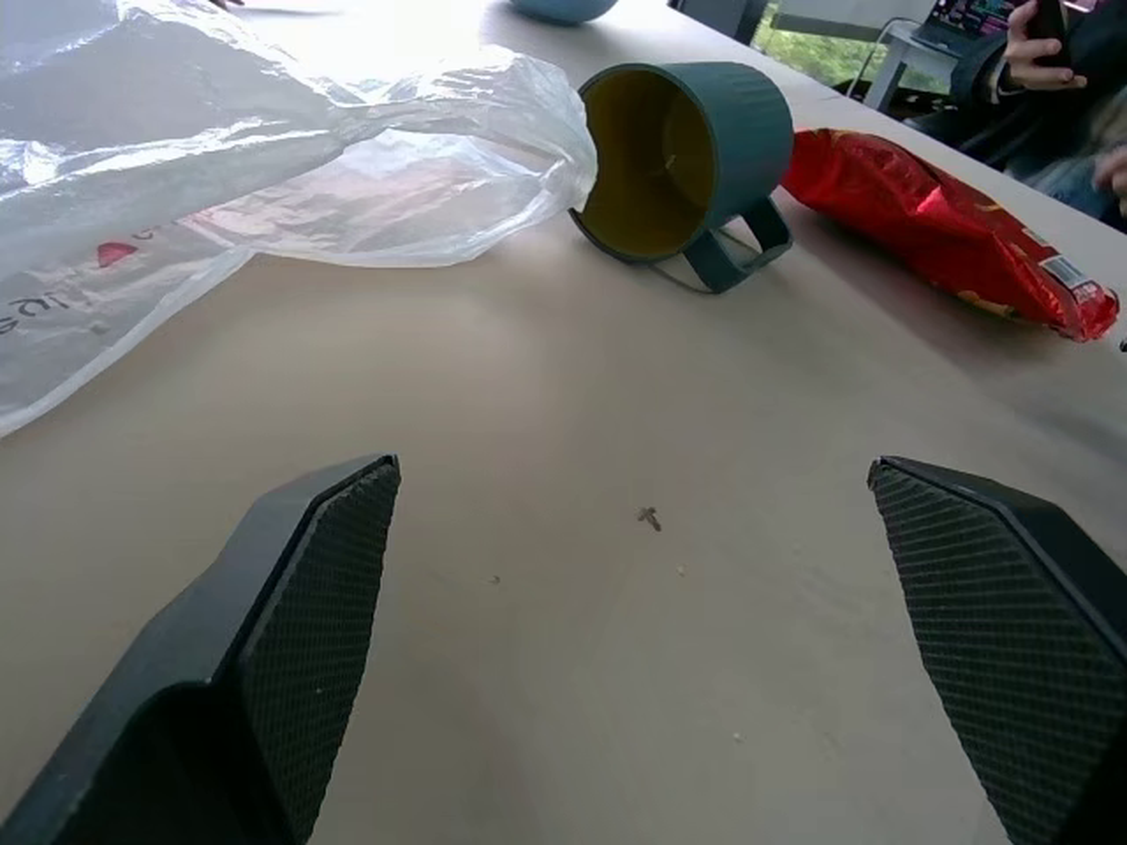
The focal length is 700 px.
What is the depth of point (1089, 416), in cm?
28.7
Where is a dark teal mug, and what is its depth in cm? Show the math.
Pixel: (722, 148)
Endpoints: (681, 252), (685, 63)
Span in pixels = sqrt((685 - 681)**2 + (252 - 63)**2) = 189 px
True span ~ 7.0 cm
Depth = focal length * true span / span in pixels = 700 * 7.0 / 189 = 25.9 cm
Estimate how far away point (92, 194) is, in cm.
15.9
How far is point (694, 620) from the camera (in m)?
0.164
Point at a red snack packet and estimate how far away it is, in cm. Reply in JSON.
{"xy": [854, 176], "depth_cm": 34.9}
